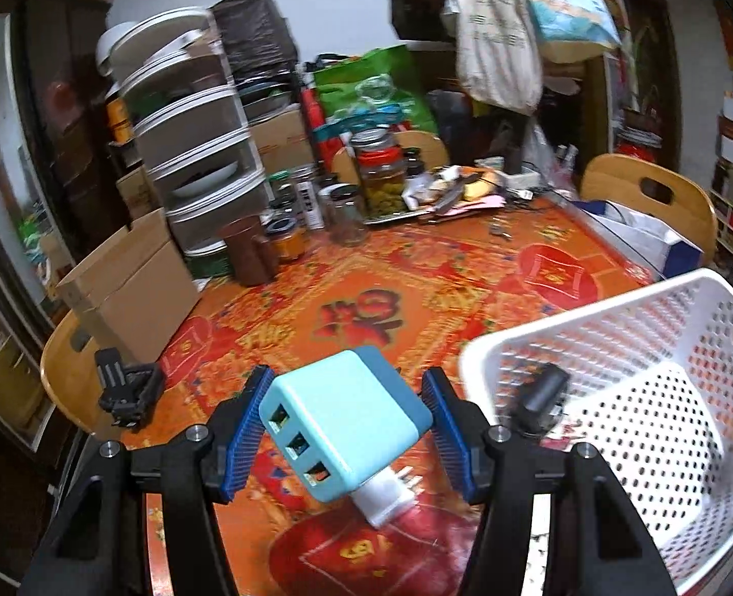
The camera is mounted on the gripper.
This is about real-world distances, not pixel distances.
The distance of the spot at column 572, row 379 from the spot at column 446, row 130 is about 111.5 cm.
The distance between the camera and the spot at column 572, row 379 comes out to 23.1 cm.
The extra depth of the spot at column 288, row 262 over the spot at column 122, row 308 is 23.6 cm.
